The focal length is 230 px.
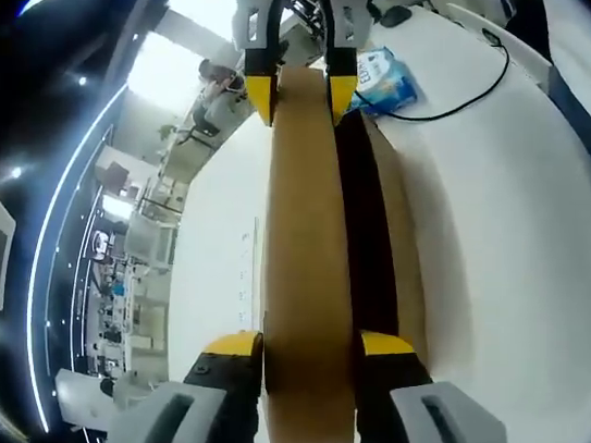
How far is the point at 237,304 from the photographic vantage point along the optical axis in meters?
0.437

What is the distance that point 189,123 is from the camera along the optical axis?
127.65 inches

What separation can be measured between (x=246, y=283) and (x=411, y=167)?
1.175 feet

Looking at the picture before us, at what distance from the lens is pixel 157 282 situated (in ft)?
8.170

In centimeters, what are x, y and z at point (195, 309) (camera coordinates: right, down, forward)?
(-29.4, 25.2, 59.0)

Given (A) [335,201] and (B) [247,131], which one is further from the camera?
(B) [247,131]

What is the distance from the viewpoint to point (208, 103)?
2965 mm

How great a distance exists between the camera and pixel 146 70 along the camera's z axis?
11.092 feet

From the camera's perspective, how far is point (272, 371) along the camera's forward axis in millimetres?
89

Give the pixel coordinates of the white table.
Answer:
(508, 218)

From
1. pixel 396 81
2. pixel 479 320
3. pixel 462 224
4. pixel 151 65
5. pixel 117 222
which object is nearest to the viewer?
pixel 479 320

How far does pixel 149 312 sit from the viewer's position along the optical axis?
355.2cm

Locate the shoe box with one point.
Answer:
(383, 230)

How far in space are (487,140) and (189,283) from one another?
80.6 centimetres

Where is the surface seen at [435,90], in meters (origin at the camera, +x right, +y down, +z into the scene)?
(0.209, -0.202, 0.259)

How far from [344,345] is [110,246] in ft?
11.661

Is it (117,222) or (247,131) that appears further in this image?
(117,222)

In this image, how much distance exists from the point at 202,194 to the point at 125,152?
583.7cm

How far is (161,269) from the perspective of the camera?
2.053 m
